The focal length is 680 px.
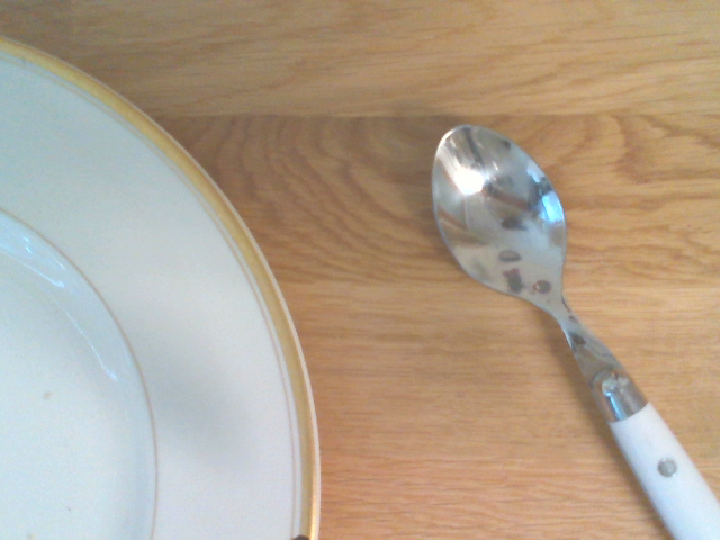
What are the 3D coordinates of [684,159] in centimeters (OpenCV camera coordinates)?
(9.2, -3.0, 19.5)

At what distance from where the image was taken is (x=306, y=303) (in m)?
0.195

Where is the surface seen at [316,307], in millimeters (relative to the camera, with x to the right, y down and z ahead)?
(-13, 13, 195)

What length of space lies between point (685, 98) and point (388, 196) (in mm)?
89

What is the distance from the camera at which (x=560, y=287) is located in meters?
0.188

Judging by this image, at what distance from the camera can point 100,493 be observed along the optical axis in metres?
0.192

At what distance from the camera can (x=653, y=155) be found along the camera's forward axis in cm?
19.6

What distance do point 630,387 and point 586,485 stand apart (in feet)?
0.101

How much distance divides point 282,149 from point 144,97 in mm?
43

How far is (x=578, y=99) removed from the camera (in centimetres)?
19.7

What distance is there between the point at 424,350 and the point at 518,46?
9.2cm

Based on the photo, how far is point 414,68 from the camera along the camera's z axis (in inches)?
7.85

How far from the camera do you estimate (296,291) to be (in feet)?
0.642

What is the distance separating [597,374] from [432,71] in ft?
0.317

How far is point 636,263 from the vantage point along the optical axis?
0.193m

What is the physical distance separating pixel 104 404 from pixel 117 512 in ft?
0.098

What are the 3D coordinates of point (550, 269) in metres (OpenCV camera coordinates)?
(0.052, 0.002, 0.187)

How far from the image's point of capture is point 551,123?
0.647 ft
